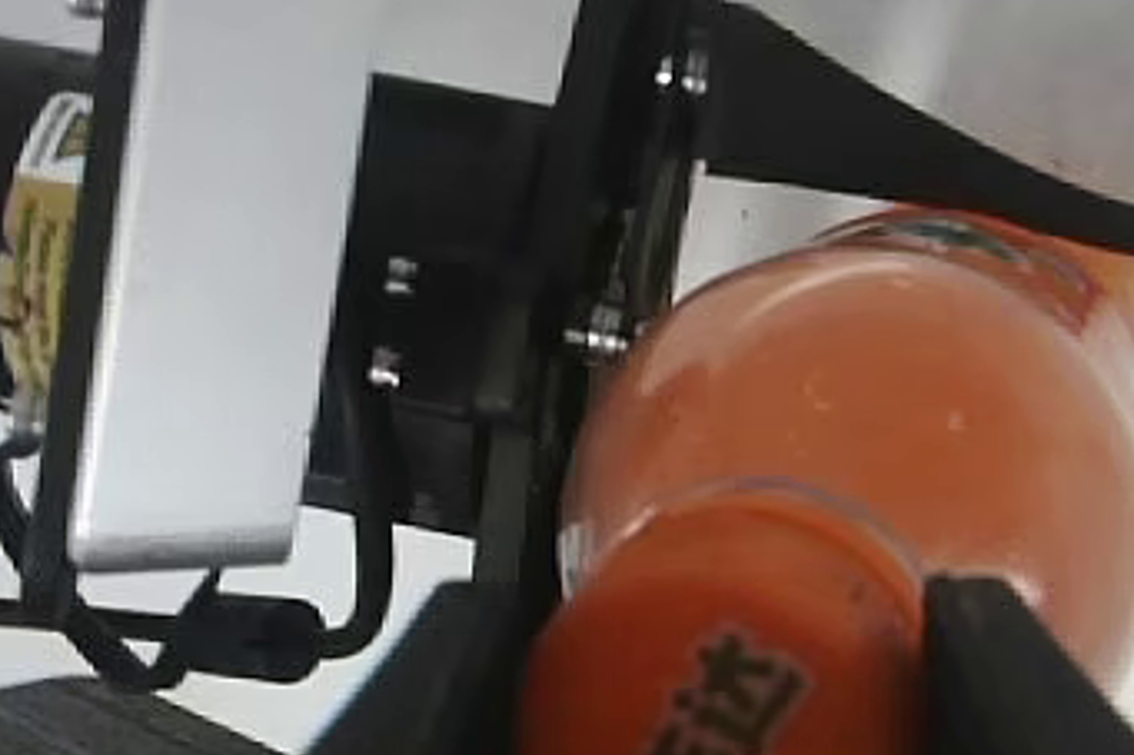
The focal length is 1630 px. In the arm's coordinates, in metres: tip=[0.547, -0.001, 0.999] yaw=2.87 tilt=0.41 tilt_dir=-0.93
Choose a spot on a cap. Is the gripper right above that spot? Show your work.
Cap: at (719, 753)
Spot straight below the gripper: (726, 704)
Offset right in the image ≈ 0.004 m
Offset up in the image ≈ 0.003 m
Image right, in the arm's axes = (cos(yaw), sin(yaw)) = (cos(2.87), sin(2.87)) = (-0.963, 0.268)
Image up, in the arm's axes = (-sin(yaw), cos(yaw)) = (-0.268, -0.963)
Move = offset right × image right + offset up × image up = 0.004 × (-0.963, 0.268) + 0.003 × (-0.268, -0.963) = (-0.005, -0.002) m
Target = tip + move = (0.547, -0.001) + (-0.005, -0.002) = (0.542, -0.003) m
Distance to move = √((-0.005)² + (-0.002)²) = 0.005 m
Lined up (within 0.02 m)? 0.005 < 0.02, so yes
